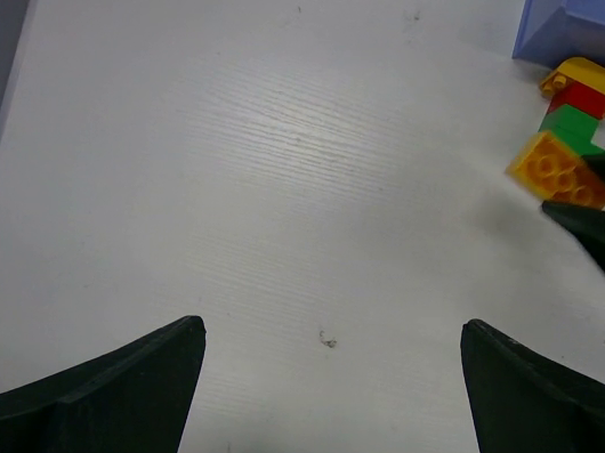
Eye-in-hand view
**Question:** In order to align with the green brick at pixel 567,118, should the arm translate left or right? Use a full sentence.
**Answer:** To grasp the green brick at pixel 567,118, the jaws have to slide right.

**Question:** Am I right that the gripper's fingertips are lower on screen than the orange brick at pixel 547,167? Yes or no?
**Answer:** Yes.

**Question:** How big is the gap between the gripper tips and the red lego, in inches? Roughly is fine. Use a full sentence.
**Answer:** Measured at the fingertips, my distance to the red lego is 12 in.

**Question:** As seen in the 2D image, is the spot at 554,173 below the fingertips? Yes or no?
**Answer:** No.

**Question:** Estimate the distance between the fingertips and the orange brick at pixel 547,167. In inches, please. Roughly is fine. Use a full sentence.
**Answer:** The gap from the gripper tips to the orange brick at pixel 547,167 is around 8 in.

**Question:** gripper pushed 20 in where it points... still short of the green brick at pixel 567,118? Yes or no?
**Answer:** No.

